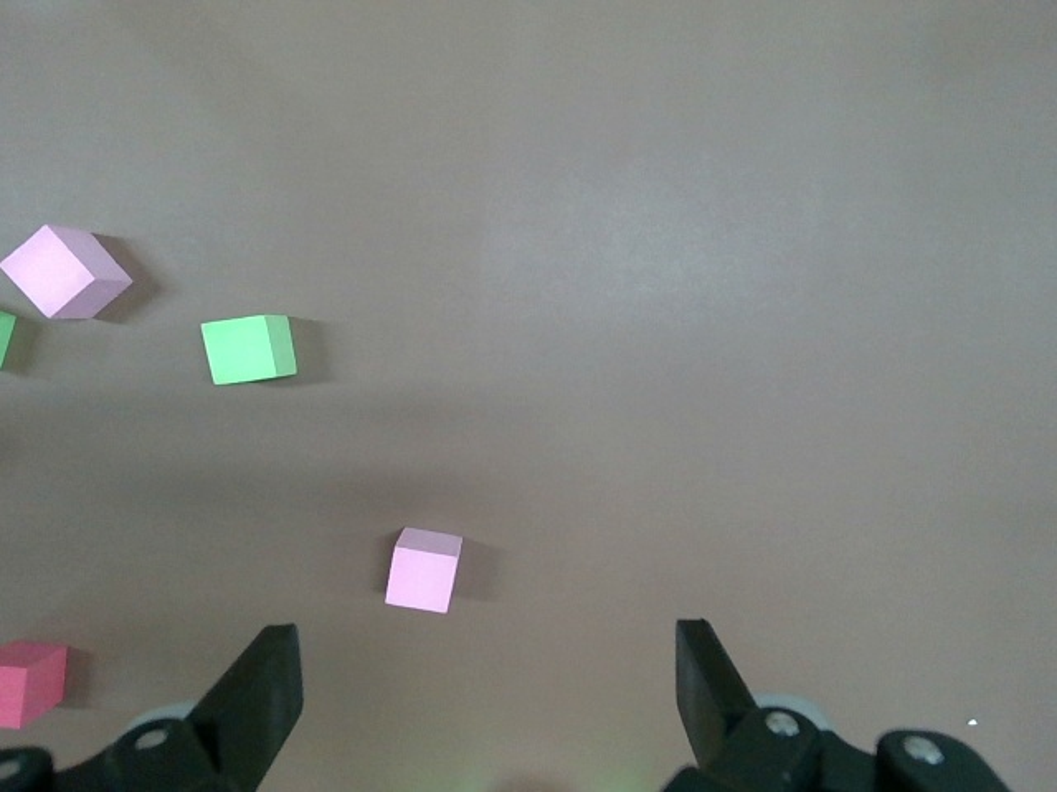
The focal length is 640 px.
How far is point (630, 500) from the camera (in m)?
0.676
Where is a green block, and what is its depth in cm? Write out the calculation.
Pixel: (251, 347)
Edge pixels: (244, 316), (253, 380)
Apparent size = sqrt((253 - 244)**2 + (380 - 316)**2) = 65 px
True size ~ 5.9 cm
Depth = focal length * true size / apparent size = 640 * 5.9 / 65 = 58.1 cm
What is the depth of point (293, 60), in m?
0.613
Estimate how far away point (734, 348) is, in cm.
65.4
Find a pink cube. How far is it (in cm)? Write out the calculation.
Pixel: (30, 667)
Edge pixels: (33, 642), (33, 718)
Apparent size = 718 - 642 = 76 px
True size ~ 7.5 cm
Depth = focal length * true size / apparent size = 640 * 7.5 / 76 = 63.2 cm
